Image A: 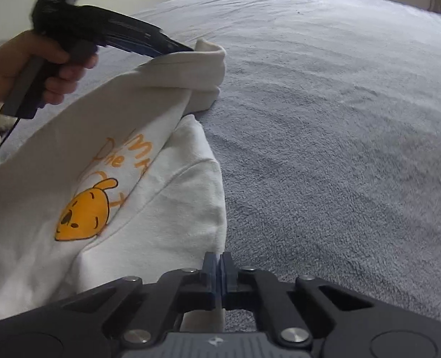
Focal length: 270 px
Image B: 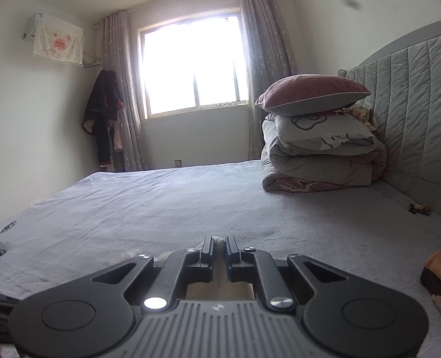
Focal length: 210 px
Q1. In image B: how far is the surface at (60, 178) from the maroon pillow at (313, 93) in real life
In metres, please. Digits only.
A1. 2.401

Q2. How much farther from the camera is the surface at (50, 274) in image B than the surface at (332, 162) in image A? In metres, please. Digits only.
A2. 0.174

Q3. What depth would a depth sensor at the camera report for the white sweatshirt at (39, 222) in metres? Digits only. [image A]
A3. 0.190

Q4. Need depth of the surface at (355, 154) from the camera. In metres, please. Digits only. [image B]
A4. 0.694

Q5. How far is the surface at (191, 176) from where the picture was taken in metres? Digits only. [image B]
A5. 1.269

